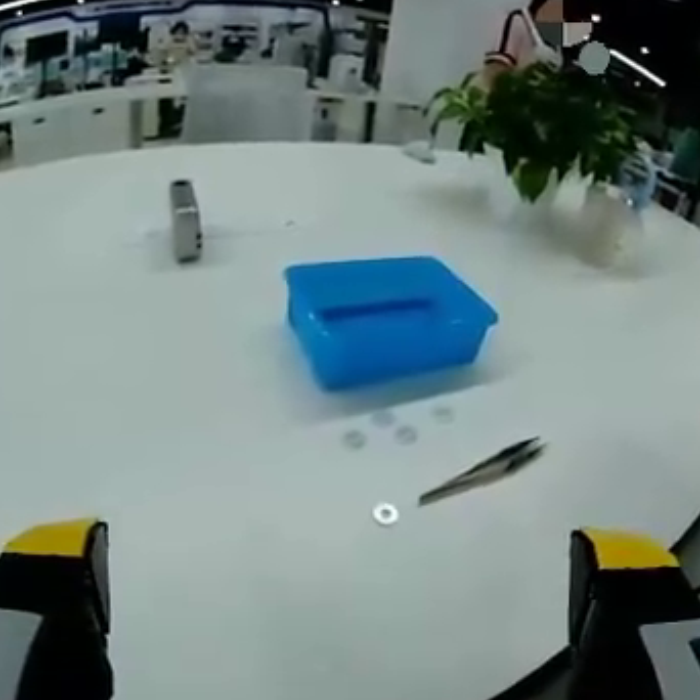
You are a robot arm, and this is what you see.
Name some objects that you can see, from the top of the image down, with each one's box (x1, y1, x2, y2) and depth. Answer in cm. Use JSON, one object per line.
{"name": "green potted plant", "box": [430, 61, 635, 203], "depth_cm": 58.2}
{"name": "blue plastic box", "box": [285, 256, 497, 391], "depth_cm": 42.6}
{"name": "metal tweezers", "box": [418, 438, 546, 506], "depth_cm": 30.5}

